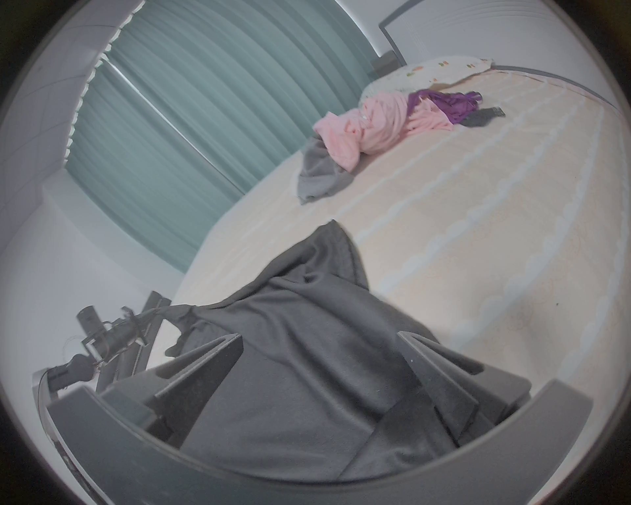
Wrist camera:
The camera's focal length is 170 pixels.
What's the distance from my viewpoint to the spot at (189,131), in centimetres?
105.5
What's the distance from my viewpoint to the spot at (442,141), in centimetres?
22.3
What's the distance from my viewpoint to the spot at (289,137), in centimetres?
126.1
